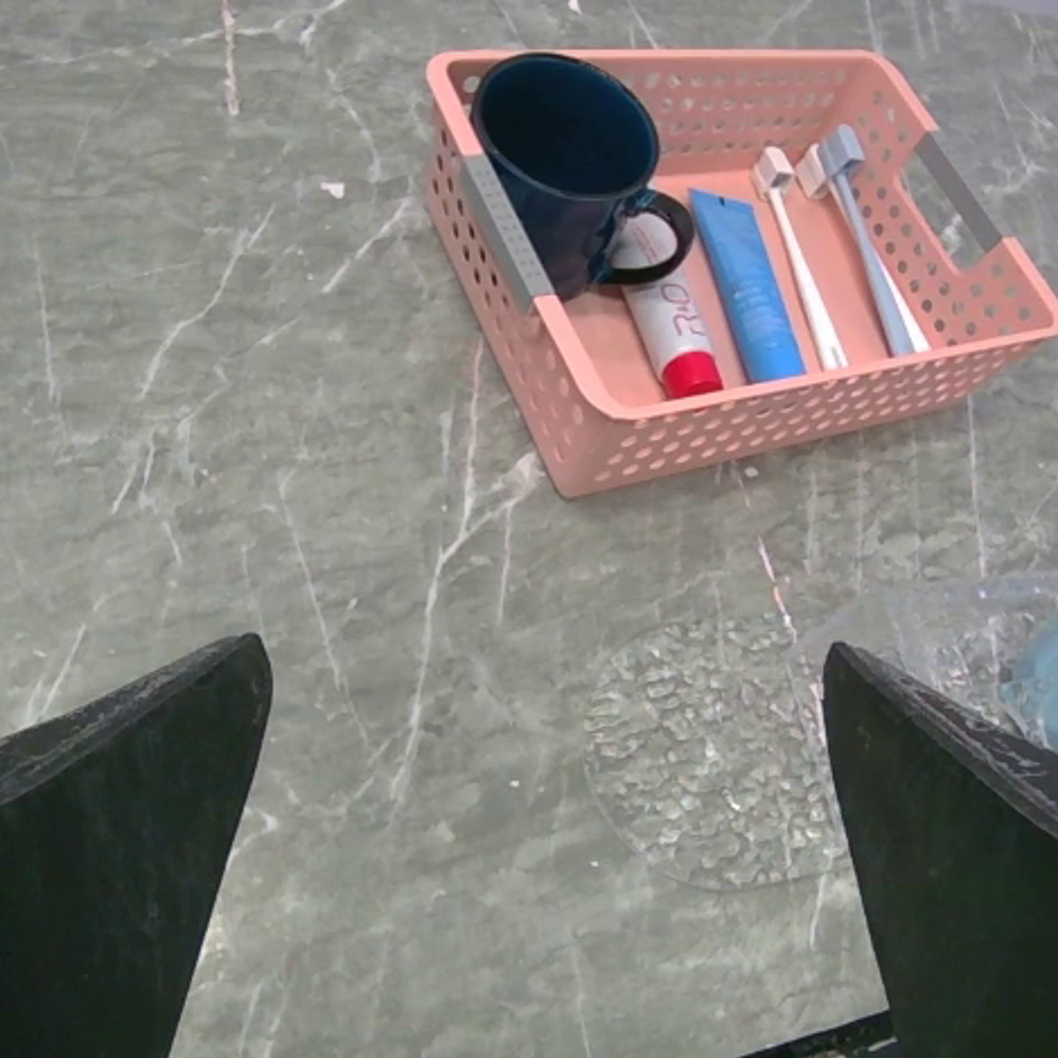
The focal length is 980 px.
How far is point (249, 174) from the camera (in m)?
0.488
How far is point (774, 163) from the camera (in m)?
0.590
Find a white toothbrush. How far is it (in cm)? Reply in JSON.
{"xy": [772, 174], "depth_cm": 59.0}
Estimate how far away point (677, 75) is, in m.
0.516
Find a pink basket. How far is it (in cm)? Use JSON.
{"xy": [734, 102], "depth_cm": 55.3}
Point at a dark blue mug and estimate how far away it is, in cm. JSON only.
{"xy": [567, 134], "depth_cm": 48.8}
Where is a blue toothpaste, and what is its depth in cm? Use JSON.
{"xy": [727, 219], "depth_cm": 56.3}
